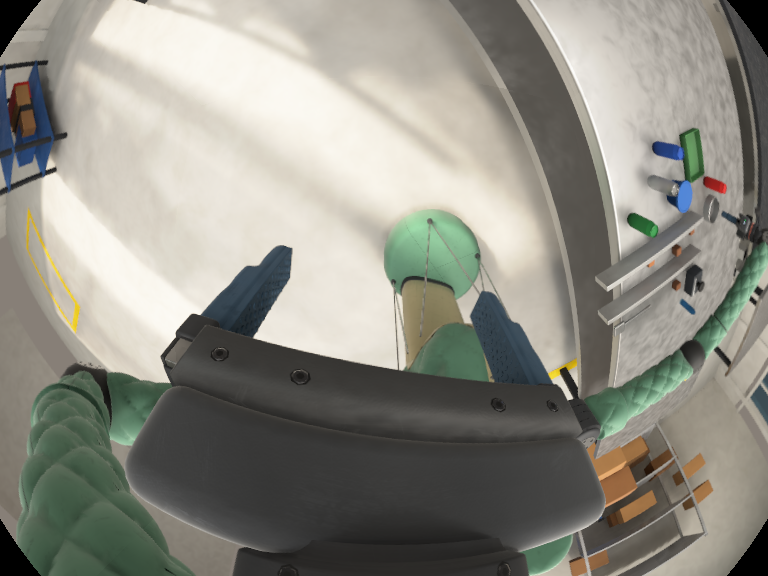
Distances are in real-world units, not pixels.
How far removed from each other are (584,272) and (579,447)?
1.449 metres

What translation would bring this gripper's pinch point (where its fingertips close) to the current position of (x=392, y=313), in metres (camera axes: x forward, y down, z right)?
(1.622, 0.170, 0.054)

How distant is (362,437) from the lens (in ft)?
0.158

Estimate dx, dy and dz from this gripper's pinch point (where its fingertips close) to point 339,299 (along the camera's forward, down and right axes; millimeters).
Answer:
(1578, 77, -290)

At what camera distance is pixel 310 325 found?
1.848 metres

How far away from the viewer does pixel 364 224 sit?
147.8 centimetres

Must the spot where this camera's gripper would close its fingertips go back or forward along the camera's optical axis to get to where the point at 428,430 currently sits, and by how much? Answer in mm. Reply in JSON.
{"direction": "back", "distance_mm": 100}

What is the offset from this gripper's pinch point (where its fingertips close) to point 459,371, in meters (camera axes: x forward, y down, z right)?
(0.391, 0.181, 0.160)

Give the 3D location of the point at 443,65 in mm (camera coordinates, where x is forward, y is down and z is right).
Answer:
(1019, -1128, 302)

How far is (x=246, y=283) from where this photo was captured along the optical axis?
0.102 metres

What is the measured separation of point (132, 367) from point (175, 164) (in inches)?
117.90

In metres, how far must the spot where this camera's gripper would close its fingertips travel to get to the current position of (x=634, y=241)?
0.787

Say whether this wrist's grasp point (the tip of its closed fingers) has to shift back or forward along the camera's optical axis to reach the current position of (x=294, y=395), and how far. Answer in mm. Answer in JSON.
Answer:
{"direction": "back", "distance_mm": 100}

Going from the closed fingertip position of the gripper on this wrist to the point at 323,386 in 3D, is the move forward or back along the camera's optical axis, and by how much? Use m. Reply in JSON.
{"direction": "back", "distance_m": 0.096}

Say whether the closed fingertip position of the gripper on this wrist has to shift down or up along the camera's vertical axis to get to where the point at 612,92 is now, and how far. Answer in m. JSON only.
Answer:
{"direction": "up", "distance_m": 0.440}

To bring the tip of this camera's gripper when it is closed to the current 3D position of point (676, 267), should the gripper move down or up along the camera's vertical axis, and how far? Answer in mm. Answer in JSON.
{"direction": "up", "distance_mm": 62}

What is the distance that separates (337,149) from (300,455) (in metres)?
1.459

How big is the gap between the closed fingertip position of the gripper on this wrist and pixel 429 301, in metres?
1.064

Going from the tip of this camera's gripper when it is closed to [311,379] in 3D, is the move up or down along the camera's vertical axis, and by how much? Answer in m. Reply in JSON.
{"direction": "down", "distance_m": 0.023}

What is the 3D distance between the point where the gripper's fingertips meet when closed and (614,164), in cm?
66.7
